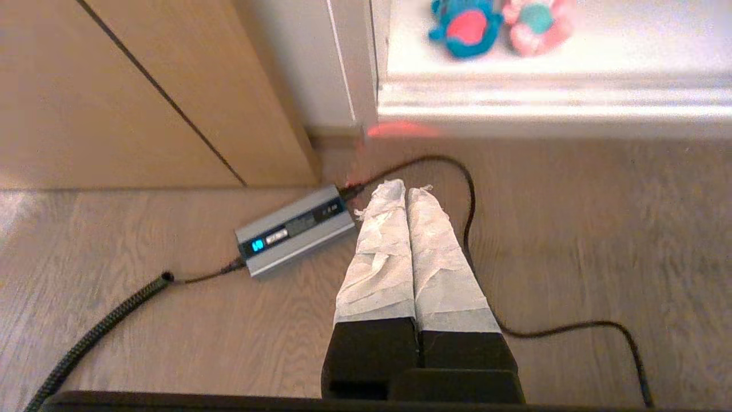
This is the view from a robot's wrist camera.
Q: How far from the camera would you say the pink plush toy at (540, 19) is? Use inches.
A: 29.5 in.
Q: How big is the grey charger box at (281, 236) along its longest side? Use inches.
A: 8.9 in.
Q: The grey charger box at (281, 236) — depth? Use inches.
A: 29.0 in.
